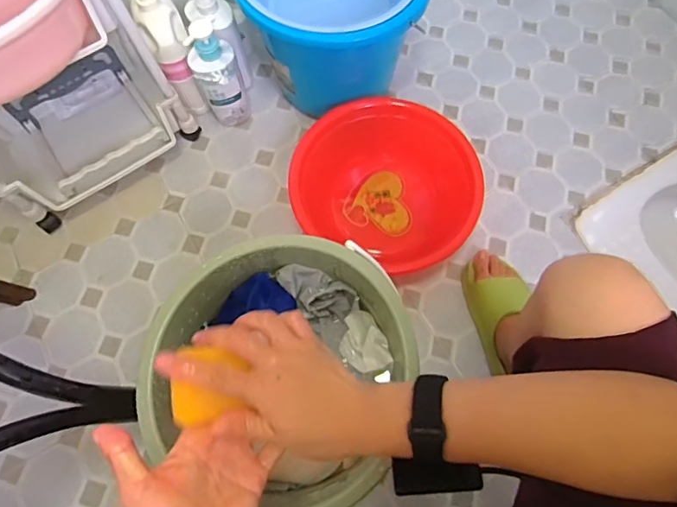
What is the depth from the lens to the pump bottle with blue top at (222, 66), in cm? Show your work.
Edges: (195, 20), (237, 126)
Real span across the view ≈ 21.5 cm
Span in pixels = √((237 − 195)² + (126 − 20)²) = 114 px
Focal length ≈ 490 px
Depth = focal length × real span ÷ span in pixels = 490 × 21.5 ÷ 114 = 92.4 cm
